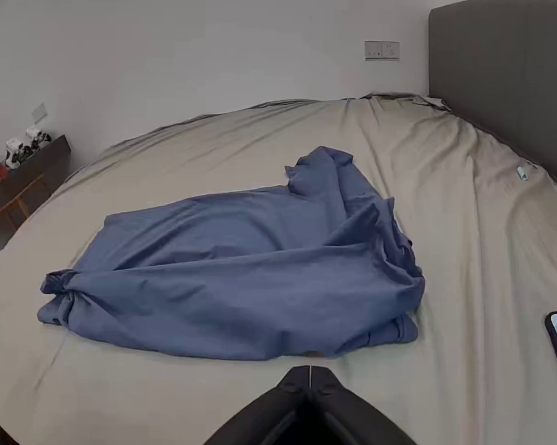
Is the point at (132, 344) nearer than 170 mm to the camera or not? (Y/N)
N.

From where this photo was taken, how far away is the point at (540, 216)? In millimeters, please.
Approximately 323 mm.

Where along the depth axis is the point at (527, 324), counting from the camera? In millimeters, please.
Approximately 193 mm.

